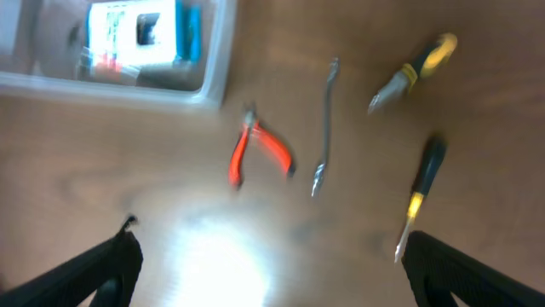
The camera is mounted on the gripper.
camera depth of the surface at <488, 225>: 34cm
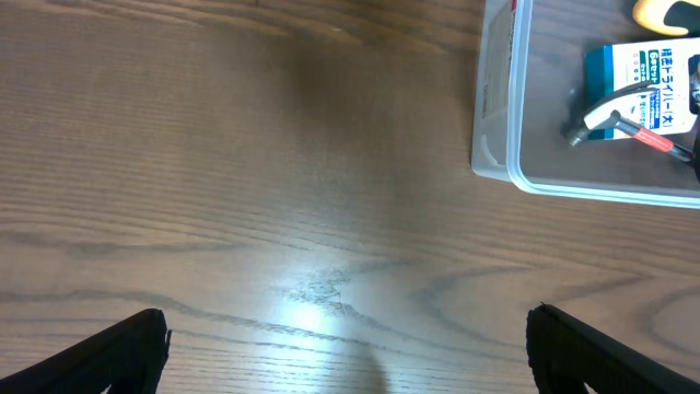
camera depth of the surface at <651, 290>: 33cm
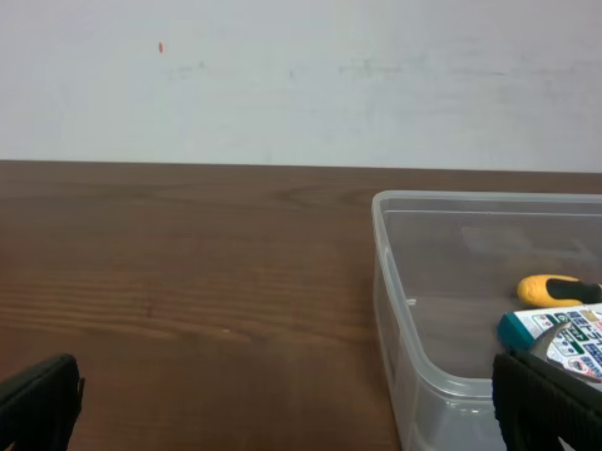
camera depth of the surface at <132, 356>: 31cm
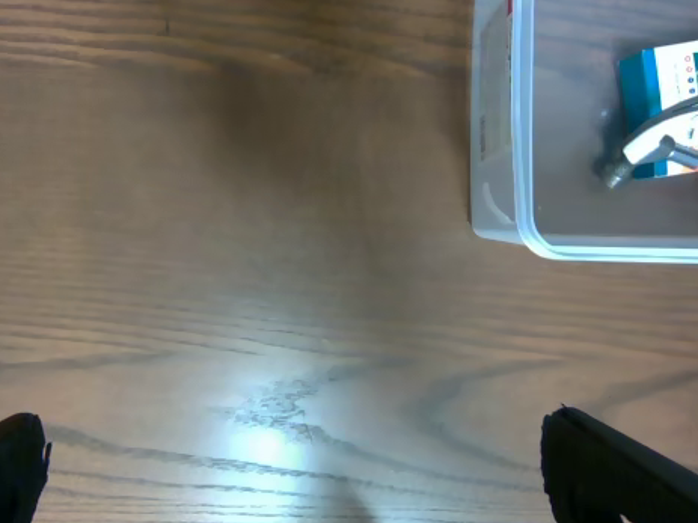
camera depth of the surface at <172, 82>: 30cm
